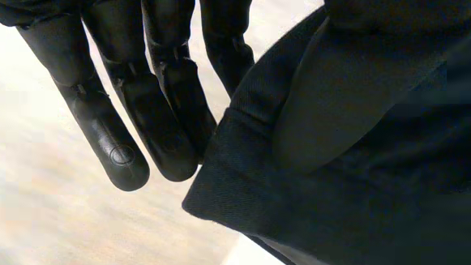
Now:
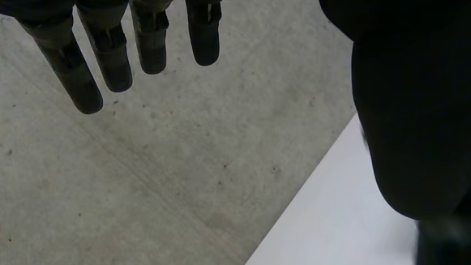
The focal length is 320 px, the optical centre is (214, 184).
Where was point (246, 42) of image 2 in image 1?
out of view
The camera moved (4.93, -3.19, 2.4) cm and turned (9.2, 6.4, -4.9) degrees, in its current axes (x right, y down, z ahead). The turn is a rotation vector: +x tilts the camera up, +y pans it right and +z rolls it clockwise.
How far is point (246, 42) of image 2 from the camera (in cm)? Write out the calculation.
In image 1: out of view, so can't triangulate
Depth ~ 76.3 cm
